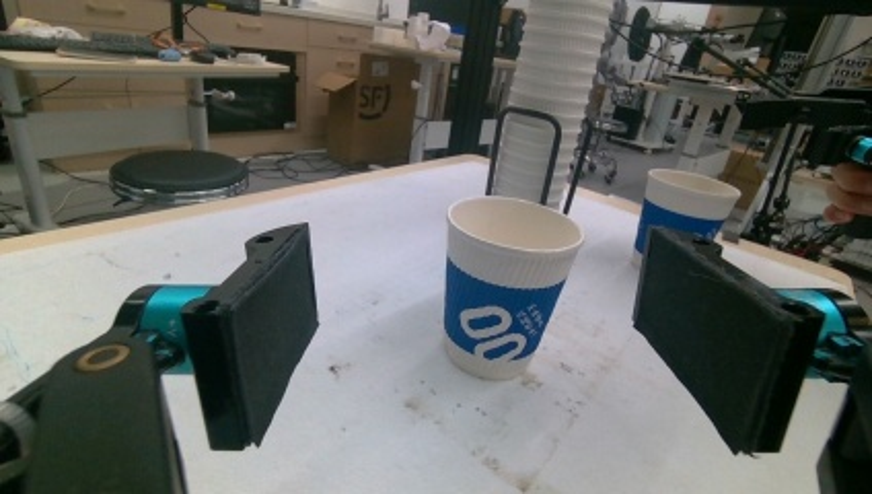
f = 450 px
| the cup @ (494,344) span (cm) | 10.9 |
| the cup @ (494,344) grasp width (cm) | 6.2 |
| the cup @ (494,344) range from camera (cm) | 25.3 |
